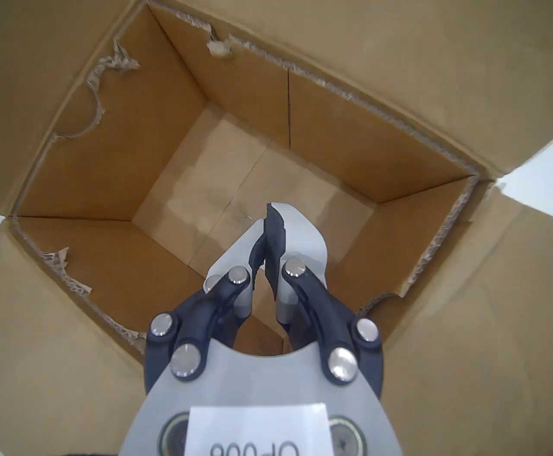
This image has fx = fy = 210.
- What's the camera depth reading for the open box at (108, 172) in cm?
- Roughly 23.2 cm
- What's the camera depth reading for the point at (318, 93) in cm?
- Roughly 14.8 cm
- What's the camera depth reading for the point at (303, 265) in cm?
- Roughly 8.9 cm
